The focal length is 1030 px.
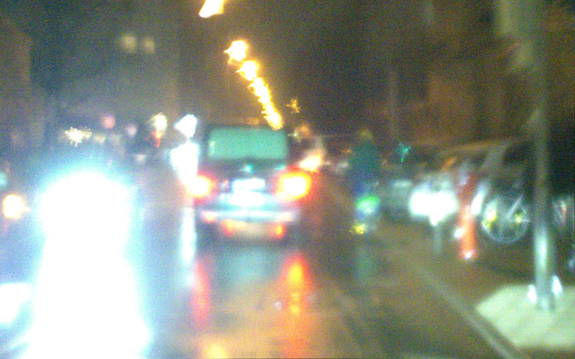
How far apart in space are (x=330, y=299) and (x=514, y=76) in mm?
29861

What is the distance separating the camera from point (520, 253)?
1262 cm

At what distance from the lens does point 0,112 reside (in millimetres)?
52362

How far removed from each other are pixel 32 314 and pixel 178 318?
1.20m

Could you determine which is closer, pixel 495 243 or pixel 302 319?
pixel 302 319

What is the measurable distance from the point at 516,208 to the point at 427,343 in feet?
24.1

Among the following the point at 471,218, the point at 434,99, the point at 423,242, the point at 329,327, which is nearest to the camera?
the point at 329,327

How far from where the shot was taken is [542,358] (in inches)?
285

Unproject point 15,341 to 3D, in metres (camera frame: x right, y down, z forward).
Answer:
(-1.98, 1.21, 7.52)

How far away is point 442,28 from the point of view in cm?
5664

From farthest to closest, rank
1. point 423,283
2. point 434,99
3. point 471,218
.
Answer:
point 434,99, point 471,218, point 423,283

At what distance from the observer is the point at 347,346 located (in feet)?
24.1

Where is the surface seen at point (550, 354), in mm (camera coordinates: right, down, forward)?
(1877, 1261, 7271)

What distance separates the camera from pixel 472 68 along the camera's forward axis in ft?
139

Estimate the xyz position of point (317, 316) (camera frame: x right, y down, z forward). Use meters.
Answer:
(0.27, 1.16, 8.54)

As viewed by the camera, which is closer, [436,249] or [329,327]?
[329,327]

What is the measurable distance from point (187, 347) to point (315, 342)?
0.94 meters

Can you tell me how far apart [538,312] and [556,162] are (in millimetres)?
1588

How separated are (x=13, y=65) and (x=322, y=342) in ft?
158

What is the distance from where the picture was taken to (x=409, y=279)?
10.9 metres

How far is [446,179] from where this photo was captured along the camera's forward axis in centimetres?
1652

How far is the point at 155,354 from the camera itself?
7151 mm
